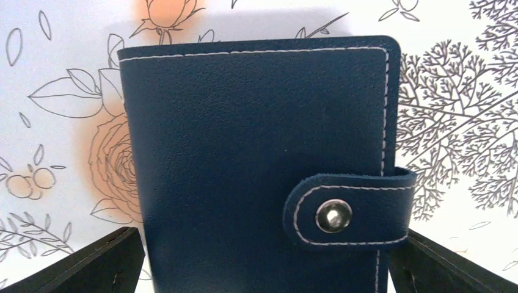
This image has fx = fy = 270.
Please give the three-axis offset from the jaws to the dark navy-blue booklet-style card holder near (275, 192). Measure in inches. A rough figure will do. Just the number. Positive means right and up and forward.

(0, 1, 0)

